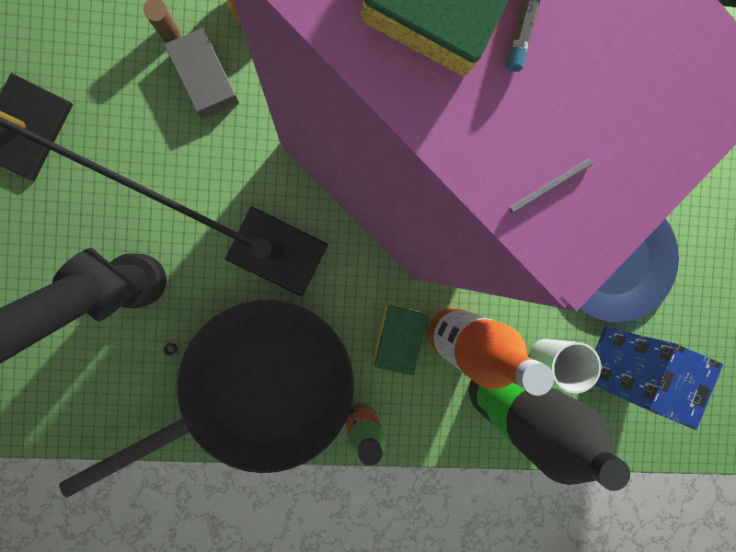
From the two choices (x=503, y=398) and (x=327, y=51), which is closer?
(x=327, y=51)

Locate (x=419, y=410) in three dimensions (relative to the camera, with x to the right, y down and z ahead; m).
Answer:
(0.077, 0.203, 0.765)

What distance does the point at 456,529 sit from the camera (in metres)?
1.756

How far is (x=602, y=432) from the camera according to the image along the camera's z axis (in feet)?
1.682

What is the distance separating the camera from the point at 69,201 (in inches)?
27.88

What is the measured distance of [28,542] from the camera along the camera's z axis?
162.2 cm

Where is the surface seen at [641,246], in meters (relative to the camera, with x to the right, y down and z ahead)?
(0.424, -0.046, 0.786)

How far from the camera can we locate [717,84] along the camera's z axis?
0.958ft

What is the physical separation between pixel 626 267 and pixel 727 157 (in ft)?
0.786

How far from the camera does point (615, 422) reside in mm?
795

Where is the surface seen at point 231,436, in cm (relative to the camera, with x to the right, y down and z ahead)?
(-19.6, 23.1, 73.0)

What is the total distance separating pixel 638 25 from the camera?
286 millimetres

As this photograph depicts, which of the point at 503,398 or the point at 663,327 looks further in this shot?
the point at 663,327

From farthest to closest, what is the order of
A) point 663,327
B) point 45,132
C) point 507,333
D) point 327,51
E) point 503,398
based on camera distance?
point 663,327 > point 45,132 > point 503,398 > point 507,333 > point 327,51

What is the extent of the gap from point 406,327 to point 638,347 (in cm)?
31.8

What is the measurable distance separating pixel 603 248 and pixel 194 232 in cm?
58.2

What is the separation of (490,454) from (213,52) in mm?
705

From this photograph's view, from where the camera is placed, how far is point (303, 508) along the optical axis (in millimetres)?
1703

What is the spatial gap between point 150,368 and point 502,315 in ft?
1.716

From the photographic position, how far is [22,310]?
471 millimetres

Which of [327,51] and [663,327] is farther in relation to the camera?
[663,327]

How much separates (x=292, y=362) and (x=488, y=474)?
4.199ft

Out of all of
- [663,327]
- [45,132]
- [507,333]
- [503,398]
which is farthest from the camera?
[663,327]
